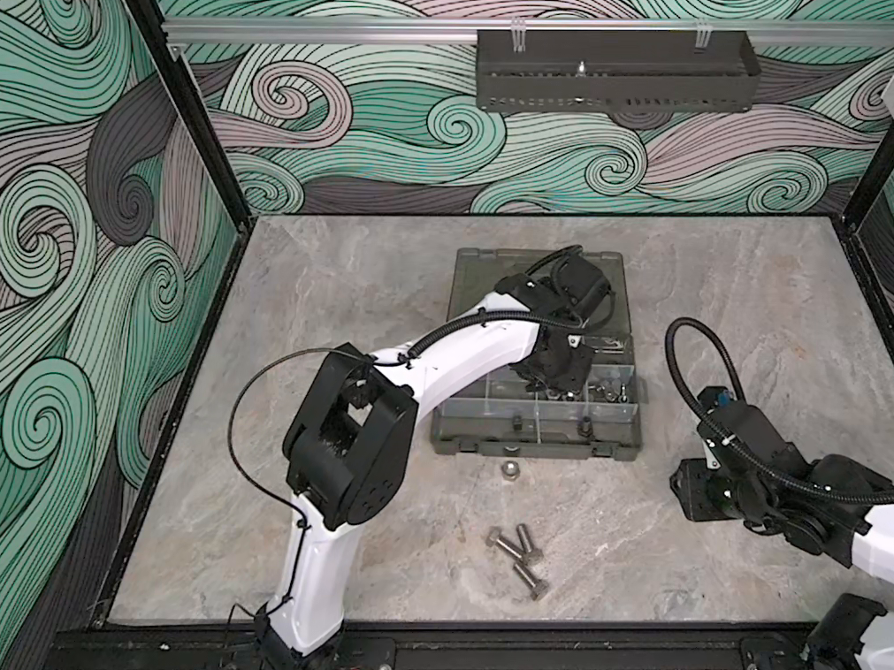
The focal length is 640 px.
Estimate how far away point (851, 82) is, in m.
1.060
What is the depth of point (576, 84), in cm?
90.9
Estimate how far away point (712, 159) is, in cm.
118.8
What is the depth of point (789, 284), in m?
1.138
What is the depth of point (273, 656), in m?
0.646
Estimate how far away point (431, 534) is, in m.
0.857
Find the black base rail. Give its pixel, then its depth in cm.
(90, 660), 76.9 cm
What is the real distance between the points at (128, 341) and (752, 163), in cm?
107.3
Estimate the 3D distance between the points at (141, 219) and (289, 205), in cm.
32.8
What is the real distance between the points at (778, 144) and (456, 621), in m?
0.934
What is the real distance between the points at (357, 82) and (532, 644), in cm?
86.1
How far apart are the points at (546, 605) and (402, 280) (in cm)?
58.1
